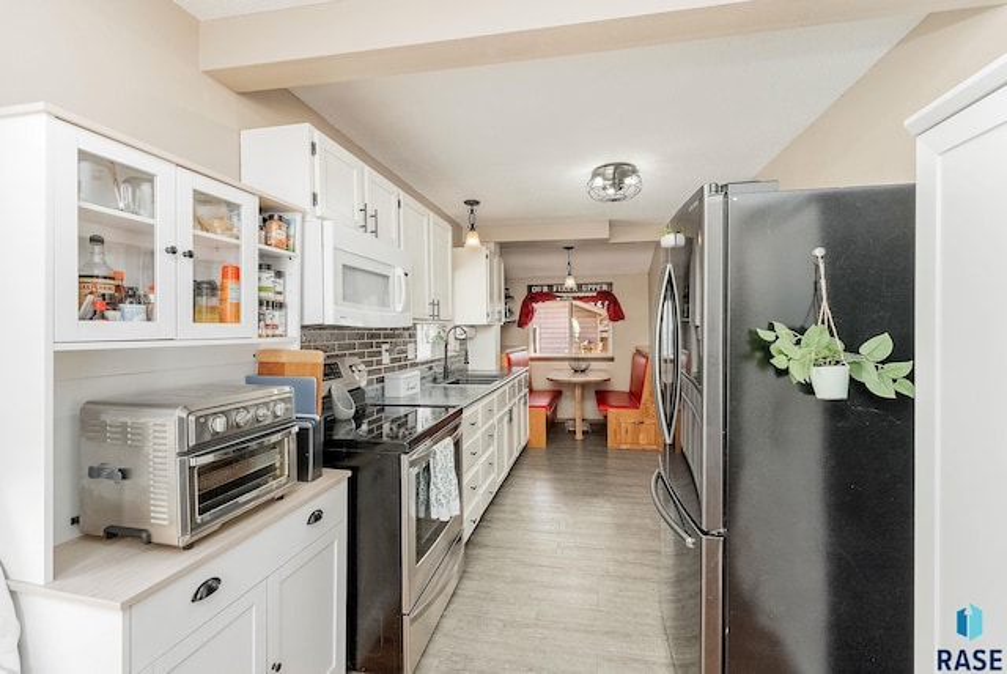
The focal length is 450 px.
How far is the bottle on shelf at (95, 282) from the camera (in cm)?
111.6
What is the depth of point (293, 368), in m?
1.83
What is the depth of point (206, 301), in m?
1.43
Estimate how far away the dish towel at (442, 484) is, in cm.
212.7
